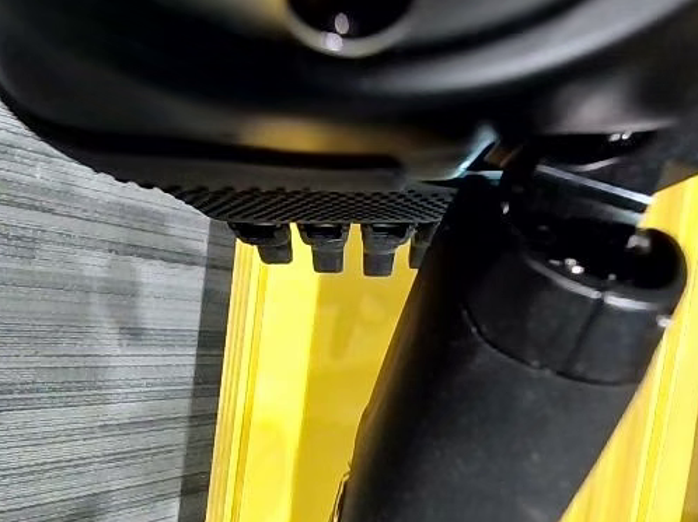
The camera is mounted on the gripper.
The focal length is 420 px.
What's the depth to the spot at (73, 406)? I need it in mm. Use a full sentence.
Relative to the camera, the spot at (73, 406) sits at a depth of 556 mm.
From the camera's point of view, is the spot at (146, 207) or the spot at (10, 116) farther away? Use a full sentence.
Of the spot at (10, 116) and the spot at (146, 207), the camera is farther from the spot at (146, 207).
How far off is the spot at (128, 249) from whoever took this picture? I need it in mm. Use a full sentence.
Along the camera's viewing axis, the spot at (128, 249) is 592 mm out.
